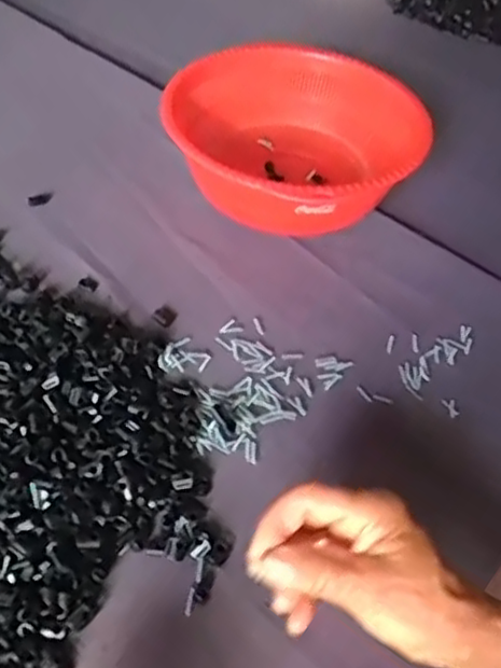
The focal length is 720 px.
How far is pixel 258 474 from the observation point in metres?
0.497

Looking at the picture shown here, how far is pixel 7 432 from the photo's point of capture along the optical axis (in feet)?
1.522

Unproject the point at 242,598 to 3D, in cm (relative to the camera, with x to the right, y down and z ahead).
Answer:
(-0.5, 15.9, 43.2)

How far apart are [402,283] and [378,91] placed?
20.5 centimetres

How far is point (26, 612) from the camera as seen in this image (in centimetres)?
39.7

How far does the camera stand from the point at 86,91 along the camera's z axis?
792mm

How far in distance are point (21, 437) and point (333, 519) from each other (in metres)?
0.215

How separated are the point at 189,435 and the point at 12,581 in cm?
14.9

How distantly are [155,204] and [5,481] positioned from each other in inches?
12.91

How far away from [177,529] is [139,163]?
1.306 feet

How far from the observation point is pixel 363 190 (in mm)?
587

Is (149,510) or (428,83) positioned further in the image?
(428,83)

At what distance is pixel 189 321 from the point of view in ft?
1.912

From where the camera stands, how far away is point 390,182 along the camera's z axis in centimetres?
59.5

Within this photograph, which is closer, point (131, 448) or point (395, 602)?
point (395, 602)

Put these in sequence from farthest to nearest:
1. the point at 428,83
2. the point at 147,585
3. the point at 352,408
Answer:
the point at 428,83
the point at 352,408
the point at 147,585

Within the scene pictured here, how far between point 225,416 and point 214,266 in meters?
0.166

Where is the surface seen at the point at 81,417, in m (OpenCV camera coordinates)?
(-0.116, 0.057, 0.489)

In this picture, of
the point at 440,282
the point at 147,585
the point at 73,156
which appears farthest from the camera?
the point at 73,156

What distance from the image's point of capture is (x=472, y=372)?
0.587 meters

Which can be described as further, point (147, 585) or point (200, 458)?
point (200, 458)

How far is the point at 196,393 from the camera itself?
529 millimetres

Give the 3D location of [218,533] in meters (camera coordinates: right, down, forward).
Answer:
(-0.021, 0.128, 0.460)
